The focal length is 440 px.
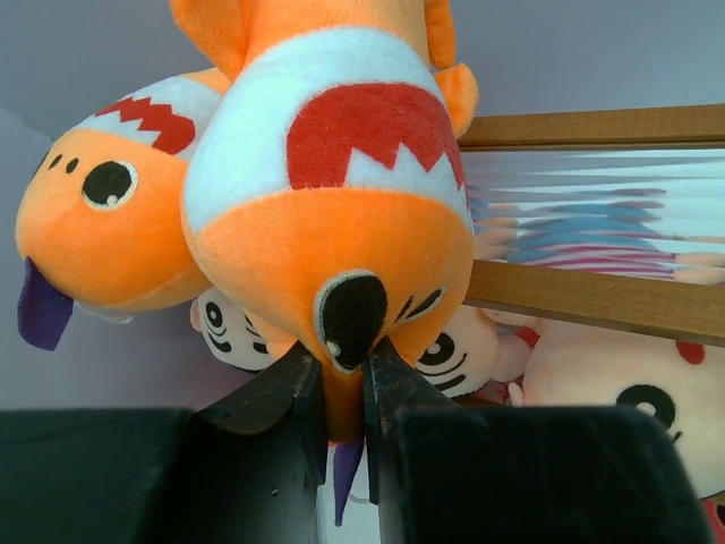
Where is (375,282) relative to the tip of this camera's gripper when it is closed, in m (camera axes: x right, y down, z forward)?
(0.008, -0.015, -0.047)

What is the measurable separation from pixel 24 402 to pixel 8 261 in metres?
0.098

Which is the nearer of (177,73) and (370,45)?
(370,45)

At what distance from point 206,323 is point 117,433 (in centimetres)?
33.8

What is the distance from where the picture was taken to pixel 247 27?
132 mm

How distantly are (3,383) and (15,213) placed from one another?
12.4cm

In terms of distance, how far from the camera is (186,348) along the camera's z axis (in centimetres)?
42.2

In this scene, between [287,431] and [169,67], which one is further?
[169,67]

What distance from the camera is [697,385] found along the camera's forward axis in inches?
7.22

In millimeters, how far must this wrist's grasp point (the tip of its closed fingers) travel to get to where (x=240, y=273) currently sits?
54

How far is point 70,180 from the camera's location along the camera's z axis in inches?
7.46

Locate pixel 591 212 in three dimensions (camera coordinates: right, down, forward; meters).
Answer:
(0.101, -0.029, 0.196)

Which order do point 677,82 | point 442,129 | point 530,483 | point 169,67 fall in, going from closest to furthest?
1. point 530,483
2. point 442,129
3. point 169,67
4. point 677,82

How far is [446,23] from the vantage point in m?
0.164

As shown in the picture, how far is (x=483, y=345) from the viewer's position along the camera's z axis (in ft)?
0.852

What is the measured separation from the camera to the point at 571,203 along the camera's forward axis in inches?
7.96

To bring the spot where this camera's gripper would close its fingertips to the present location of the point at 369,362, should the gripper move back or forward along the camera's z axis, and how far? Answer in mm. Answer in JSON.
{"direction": "back", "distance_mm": 47}

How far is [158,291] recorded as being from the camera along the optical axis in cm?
20.1

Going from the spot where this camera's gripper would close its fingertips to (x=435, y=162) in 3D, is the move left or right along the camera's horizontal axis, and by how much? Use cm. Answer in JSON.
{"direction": "right", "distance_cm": 2.4}

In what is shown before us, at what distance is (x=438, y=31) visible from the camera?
162mm

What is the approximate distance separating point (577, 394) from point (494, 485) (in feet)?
0.643

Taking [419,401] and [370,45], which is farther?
[370,45]

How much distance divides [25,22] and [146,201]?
22.2 cm

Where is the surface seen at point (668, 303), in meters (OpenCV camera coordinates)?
(0.109, 0.009, 0.158)

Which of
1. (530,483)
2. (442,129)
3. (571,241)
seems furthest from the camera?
(571,241)

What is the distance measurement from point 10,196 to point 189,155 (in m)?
0.216

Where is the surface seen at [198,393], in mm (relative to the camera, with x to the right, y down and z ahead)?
(-158, 109, 417)
